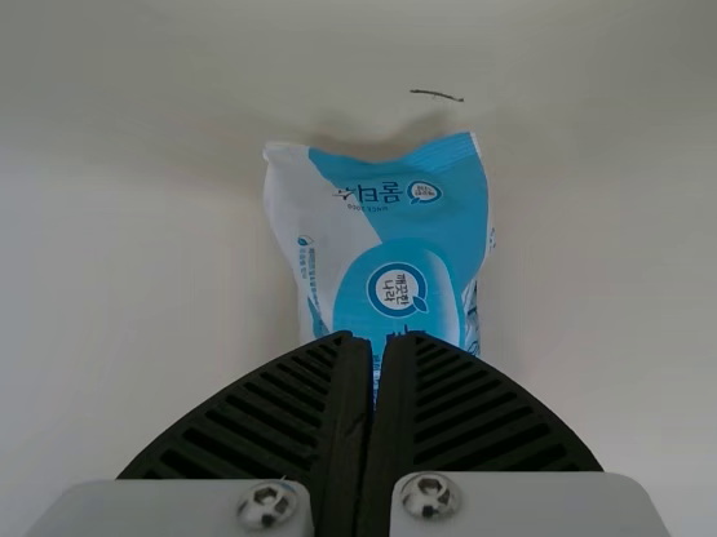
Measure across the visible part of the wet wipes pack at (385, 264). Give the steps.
Physical span ≈ 6.6 cm
Edges: (293, 270), (483, 258)
Apparent span = √((483 − 293)² + (270 − 258)²) = 190 px
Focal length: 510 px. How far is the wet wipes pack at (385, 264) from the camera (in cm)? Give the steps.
Distance from the camera = focal length × physical span / apparent span = 510 × 6.6 / 190 = 17.7 cm
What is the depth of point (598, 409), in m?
0.240
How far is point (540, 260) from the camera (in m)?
0.226
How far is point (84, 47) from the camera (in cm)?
19.6
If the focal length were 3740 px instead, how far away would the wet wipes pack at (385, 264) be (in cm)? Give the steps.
Distance from the camera = focal length × physical span / apparent span = 3740 × 6.6 / 190 = 129.9 cm
